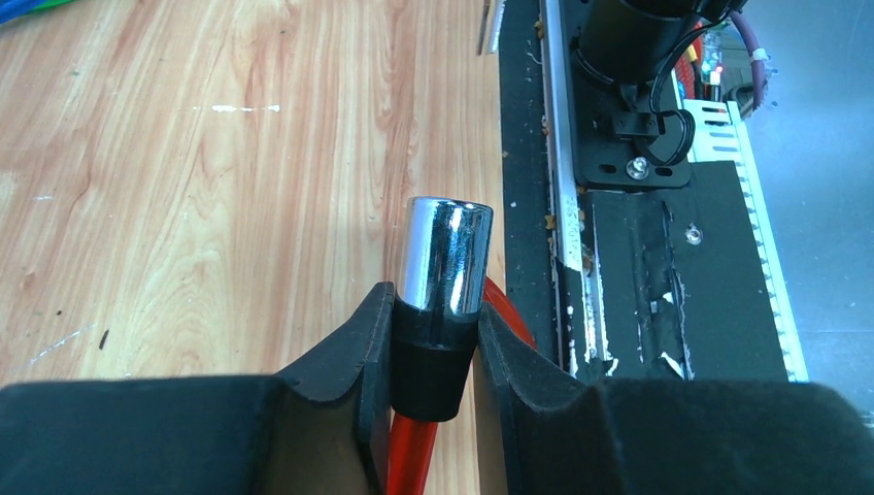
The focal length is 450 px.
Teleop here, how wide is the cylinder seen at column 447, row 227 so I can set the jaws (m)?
0.023 metres
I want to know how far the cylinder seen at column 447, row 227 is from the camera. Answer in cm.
11.4 centimetres
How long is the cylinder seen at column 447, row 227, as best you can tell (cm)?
5.9 centimetres
